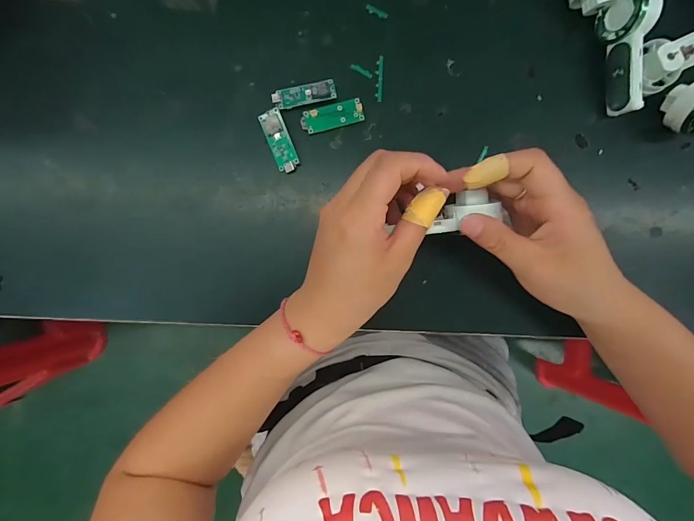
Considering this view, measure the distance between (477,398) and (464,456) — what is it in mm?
152

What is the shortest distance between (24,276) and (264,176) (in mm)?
217

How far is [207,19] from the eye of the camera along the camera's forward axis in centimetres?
27.5

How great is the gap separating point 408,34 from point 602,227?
23.2 cm

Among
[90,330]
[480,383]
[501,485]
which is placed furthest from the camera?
[90,330]

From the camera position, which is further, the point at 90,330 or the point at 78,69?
the point at 90,330

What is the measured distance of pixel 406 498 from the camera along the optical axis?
16.8cm

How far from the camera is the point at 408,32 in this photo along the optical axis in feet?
0.935

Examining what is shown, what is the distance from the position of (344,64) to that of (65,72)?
0.226m

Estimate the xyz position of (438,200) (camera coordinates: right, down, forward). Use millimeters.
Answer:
(56, -37, 214)

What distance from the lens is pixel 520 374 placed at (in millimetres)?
1092

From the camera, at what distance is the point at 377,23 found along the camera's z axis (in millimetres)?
284

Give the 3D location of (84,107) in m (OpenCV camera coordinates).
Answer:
(-0.212, -0.123, 0.271)

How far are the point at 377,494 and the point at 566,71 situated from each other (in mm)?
336

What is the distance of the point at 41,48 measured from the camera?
270 mm

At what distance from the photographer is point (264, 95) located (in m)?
0.281

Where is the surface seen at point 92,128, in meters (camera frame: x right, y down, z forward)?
(-0.206, -0.107, 0.273)

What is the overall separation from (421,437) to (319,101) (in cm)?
27.2

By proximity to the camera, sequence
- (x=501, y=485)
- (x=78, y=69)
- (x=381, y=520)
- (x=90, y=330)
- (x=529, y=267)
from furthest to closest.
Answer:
(x=90, y=330) → (x=78, y=69) → (x=529, y=267) → (x=501, y=485) → (x=381, y=520)

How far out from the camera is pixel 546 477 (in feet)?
0.621

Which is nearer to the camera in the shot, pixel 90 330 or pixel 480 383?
pixel 480 383

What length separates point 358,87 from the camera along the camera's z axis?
0.284 m

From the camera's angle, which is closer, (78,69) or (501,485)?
(501,485)
